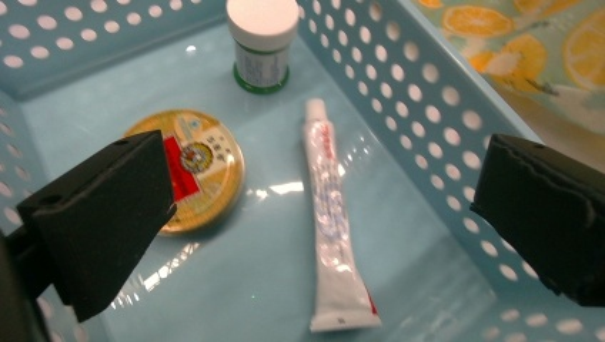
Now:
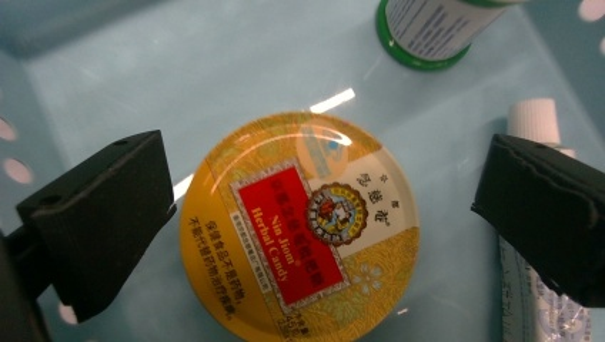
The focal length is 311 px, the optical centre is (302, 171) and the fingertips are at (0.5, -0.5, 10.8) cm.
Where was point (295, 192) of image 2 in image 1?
[173, 148]
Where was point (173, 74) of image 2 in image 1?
[112, 105]
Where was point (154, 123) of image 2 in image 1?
[98, 135]
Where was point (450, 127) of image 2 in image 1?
[278, 122]
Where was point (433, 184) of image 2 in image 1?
[268, 152]
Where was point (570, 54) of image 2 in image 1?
[340, 80]
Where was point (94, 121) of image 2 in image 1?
[62, 134]
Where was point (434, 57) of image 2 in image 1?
[262, 85]
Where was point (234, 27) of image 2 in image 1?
[151, 78]
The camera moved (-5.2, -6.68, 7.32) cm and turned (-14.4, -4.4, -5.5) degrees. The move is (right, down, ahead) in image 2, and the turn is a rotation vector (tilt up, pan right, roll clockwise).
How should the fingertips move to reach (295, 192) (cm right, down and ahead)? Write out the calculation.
Same point in image 1: (173, 148)
Lens distortion: small
With the camera's turn undone = (173, 148) rotated by (14.4, 4.4, 5.5) degrees = (201, 56)
Parallax in y = 56 - 192 = -136 px
Pixels from centre = 56 - 171 = -115 px
Depth = (focal length * move down - pixels from centre * move ahead) / parallax = (311 * (-6.68) - (-115) * 7.32) / (-136) = (-2077.48 - (-841.8)) / (-136) = -1235.68 / (-136) = 9.1 cm
Right of the camera = (x - centre x) * depth / focal length = (295 - 302) * 9.1 / 311 = -0.2 cm
Down from the camera = (y - centre y) * depth / focal length = (192 - 171) * 9.1 / 311 = 0.6 cm
Offset = (right, down, depth) - fingertips = (-0.2, 0.6, 9.1) - (0.5, -0.5, 10.8) = (-0.7, 1.1, -1.7) cm
Between the fingers? yes
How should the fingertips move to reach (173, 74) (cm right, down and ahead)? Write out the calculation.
Same point in image 1: (112, 105)
Lens distortion: small
With the camera's turn undone = (112, 105) rotated by (14.4, 4.4, 5.5) degrees = (138, 3)
Parallax in y = 3 - 74 = -71 px
Pixels from centre = 3 - 171 = -168 px
Depth = (focal length * move down - pixels from centre * move ahead) / parallax = (311 * (-6.68) - (-168) * 7.32) / (-71) = (-2077.48 - (-1229.76)) / (-71) = -847.72 / (-71) = 11.9 cm
Right of the camera = (x - centre x) * depth / focal length = (173 - 302) * 11.9 / 311 = -4.9 cm
Down from the camera = (y - centre y) * depth / focal length = (74 - 171) * 11.9 / 311 = -3.7 cm
Offset = (right, down, depth) - fingertips = (-4.9, -3.7, 11.9) - (0.5, -0.5, 10.8) = (-5.4, -3.2, 1.1) cm
Between the fingers? no
